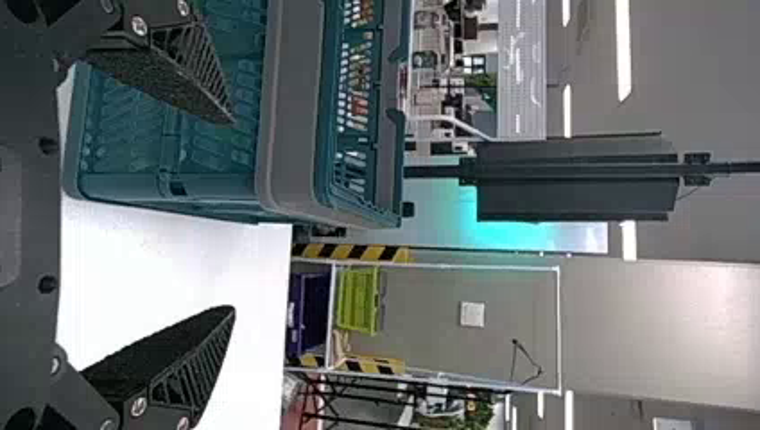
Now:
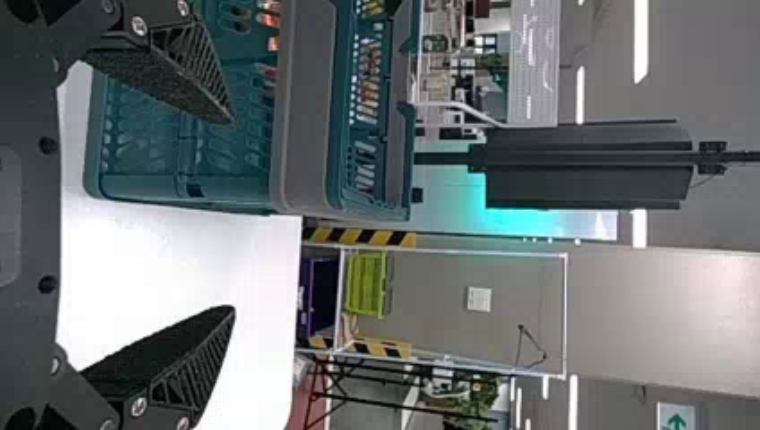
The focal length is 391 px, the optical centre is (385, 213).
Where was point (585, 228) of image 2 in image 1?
[575, 242]
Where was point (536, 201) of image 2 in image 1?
[527, 214]
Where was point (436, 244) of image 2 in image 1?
[428, 259]
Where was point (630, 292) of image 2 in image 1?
[622, 305]
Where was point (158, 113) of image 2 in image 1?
[141, 112]
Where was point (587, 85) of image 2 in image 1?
[573, 102]
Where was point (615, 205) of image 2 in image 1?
[605, 216]
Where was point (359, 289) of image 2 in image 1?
[351, 304]
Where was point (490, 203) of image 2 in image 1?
[481, 216]
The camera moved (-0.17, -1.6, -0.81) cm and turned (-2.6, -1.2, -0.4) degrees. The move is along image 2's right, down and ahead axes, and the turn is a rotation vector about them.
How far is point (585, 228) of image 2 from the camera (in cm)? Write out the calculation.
Match in image 1: (575, 242)
Lens distortion: small
With the camera's turn undone = (575, 242) rotated by (2.6, 1.2, 0.4) degrees = (585, 226)
Shift in y = 226 - 228 = -2 px, too small to triangulate
Estimated depth ≈ 210.5 cm
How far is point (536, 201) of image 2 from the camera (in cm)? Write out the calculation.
Match in image 1: (527, 214)
Lens distortion: small
With the camera's turn undone = (527, 214) rotated by (2.6, 1.2, 0.4) degrees = (537, 197)
Shift in y = 197 - 201 = -4 px, too small to triangulate
Estimated depth ≈ 152.3 cm
